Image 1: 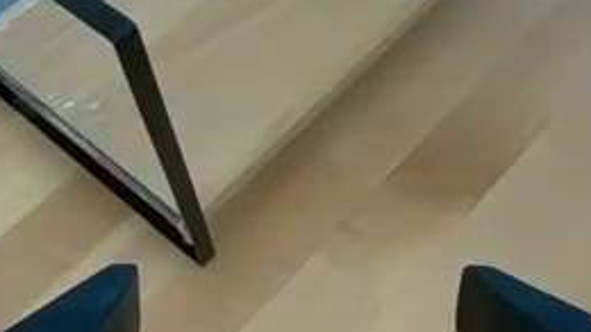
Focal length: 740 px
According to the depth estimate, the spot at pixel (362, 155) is 0.43m from the camera.
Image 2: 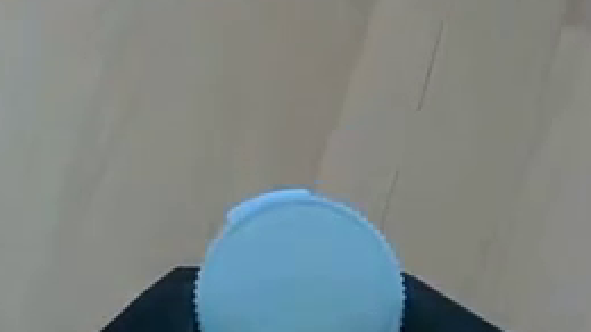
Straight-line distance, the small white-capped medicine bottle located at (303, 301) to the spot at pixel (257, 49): 0.10m.
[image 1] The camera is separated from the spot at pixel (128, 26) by 0.25m.
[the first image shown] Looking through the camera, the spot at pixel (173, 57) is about 0.42m away.
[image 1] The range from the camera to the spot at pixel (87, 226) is 0.41m.
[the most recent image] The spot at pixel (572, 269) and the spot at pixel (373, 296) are 0.10m apart.
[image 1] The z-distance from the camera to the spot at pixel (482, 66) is 0.46m.
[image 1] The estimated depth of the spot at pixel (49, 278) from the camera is 0.39m.
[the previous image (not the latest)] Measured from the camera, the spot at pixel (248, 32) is 0.43m away.
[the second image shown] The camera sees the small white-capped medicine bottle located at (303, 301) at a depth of 0.09m.
